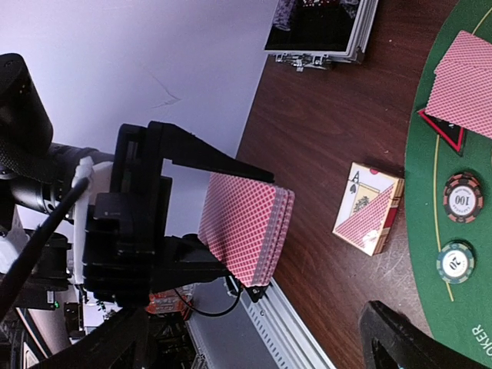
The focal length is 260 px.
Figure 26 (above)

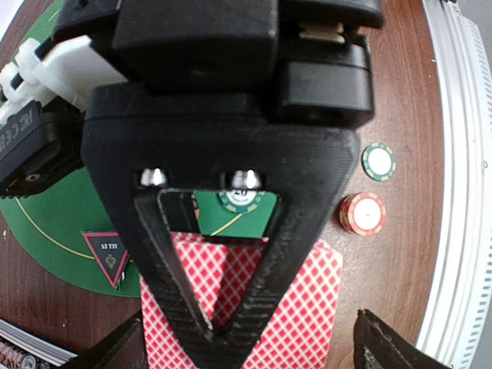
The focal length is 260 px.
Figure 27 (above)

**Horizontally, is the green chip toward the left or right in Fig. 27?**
right

